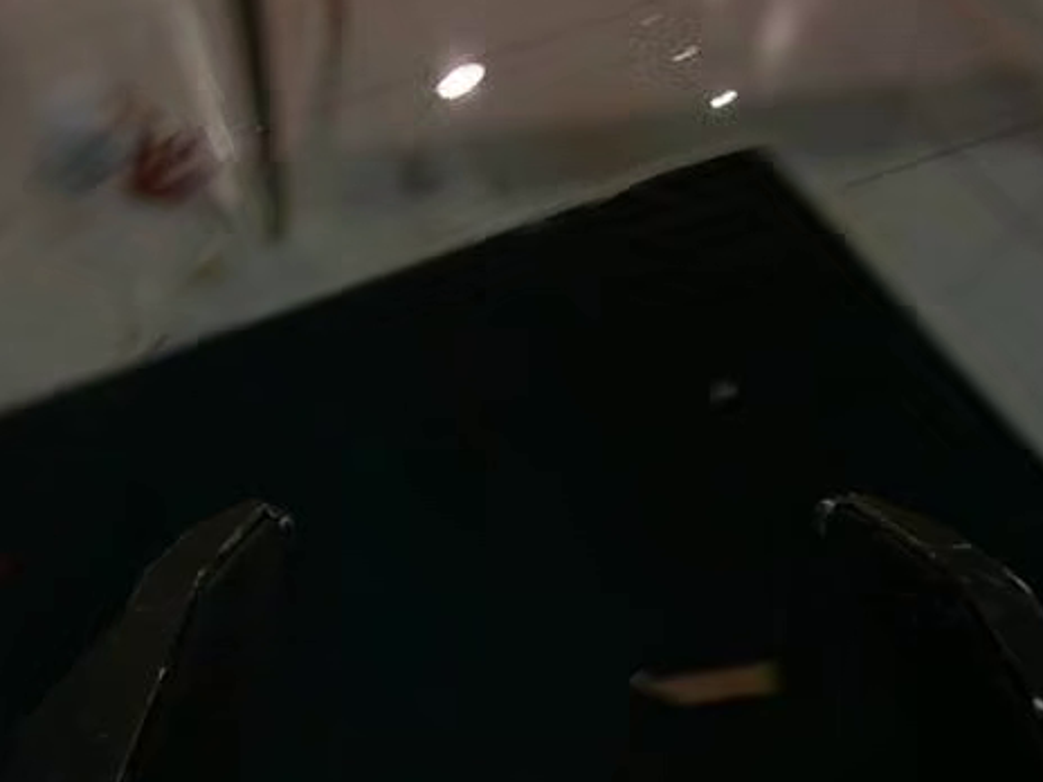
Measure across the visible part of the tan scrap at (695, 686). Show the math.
True span ≈ 12.6 cm
Edge pixels: (640, 692), (781, 679)
Apparent span = √((781 - 640)² + (692 - 679)²) = 142 px
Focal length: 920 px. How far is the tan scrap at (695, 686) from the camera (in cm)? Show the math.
Depth = focal length · true span / apparent span = 920 · 12.6 / 142 = 81.6 cm
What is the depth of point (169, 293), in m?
1.241
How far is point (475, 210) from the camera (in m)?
1.247
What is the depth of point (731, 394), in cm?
100.3
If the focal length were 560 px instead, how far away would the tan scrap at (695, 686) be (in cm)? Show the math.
Depth = focal length · true span / apparent span = 560 · 12.6 / 142 = 49.7 cm
